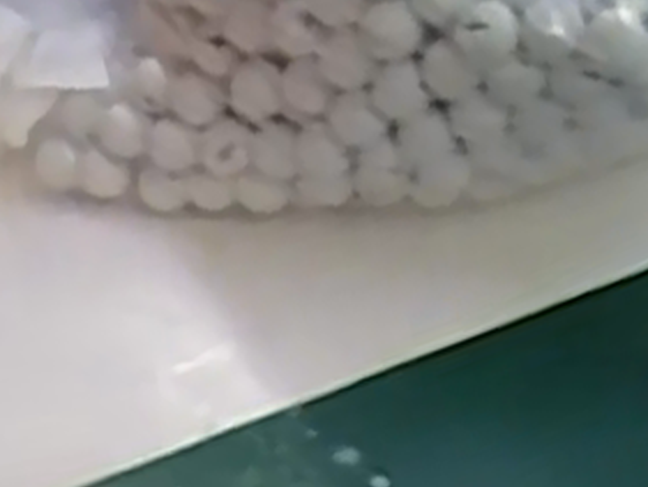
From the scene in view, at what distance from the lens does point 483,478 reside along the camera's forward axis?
38.1 centimetres

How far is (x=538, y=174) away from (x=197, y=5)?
11.4 centimetres

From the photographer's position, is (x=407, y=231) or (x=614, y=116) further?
(x=407, y=231)

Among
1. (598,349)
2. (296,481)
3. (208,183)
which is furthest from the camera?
(208,183)

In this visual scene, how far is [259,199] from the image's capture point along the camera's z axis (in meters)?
0.455

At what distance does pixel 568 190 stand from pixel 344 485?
0.133 meters

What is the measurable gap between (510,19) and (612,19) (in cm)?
2.7

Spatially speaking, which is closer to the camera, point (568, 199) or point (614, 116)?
point (614, 116)

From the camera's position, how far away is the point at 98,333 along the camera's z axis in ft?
1.634

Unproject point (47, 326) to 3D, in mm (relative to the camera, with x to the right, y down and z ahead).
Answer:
(-95, 29, 505)

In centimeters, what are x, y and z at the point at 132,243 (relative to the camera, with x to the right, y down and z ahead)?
(-6.2, 0.0, 47.4)

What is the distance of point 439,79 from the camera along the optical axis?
0.403m

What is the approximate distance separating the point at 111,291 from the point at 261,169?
0.253 ft

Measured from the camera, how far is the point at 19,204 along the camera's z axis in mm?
482

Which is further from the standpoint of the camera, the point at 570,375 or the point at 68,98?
the point at 68,98

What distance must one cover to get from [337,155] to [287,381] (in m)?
0.071

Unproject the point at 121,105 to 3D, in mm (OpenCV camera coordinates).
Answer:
(-63, -43, 458)

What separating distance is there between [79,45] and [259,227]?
88 mm

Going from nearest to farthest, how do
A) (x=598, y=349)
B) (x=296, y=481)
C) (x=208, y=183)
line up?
(x=296, y=481), (x=598, y=349), (x=208, y=183)

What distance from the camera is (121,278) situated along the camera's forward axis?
0.480m

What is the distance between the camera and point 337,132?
0.421 m

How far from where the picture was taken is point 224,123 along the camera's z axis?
1.453ft

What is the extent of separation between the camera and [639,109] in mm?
406
